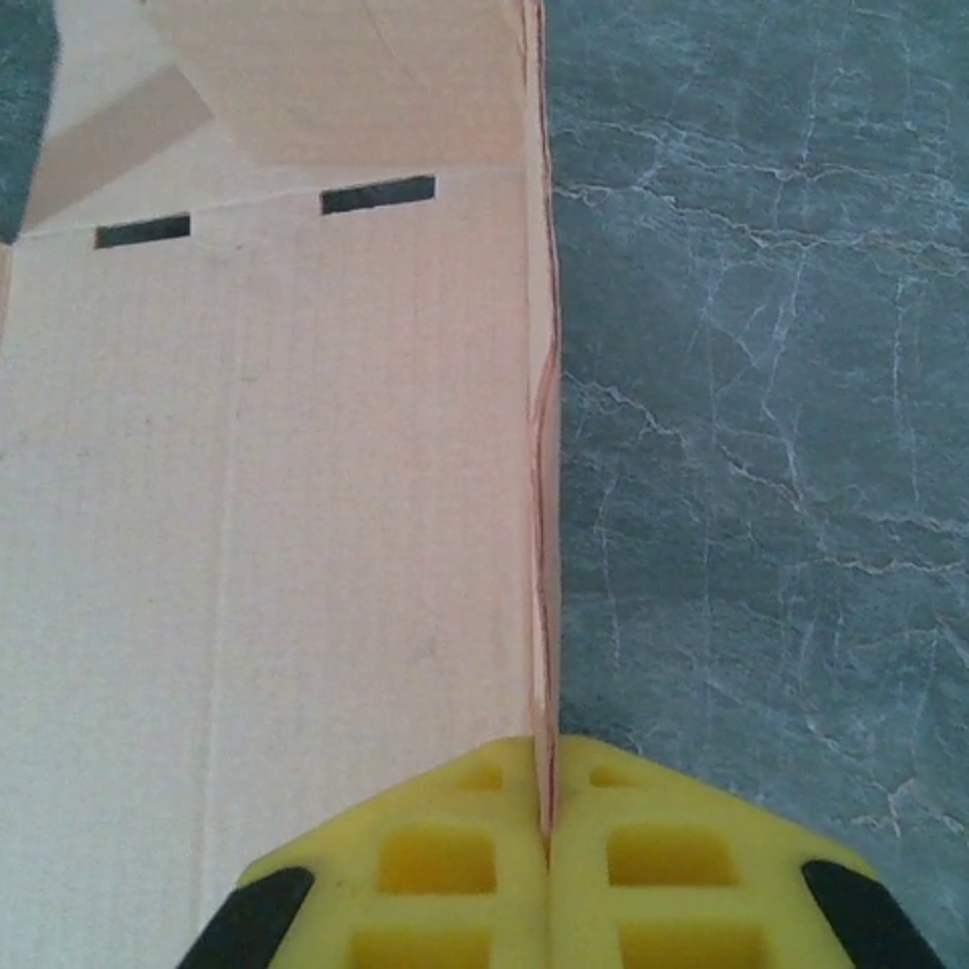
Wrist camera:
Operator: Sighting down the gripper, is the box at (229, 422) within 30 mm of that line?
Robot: No
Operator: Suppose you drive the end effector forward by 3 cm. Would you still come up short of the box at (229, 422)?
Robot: Yes
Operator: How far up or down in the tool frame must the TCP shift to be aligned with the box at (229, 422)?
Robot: 22 mm up
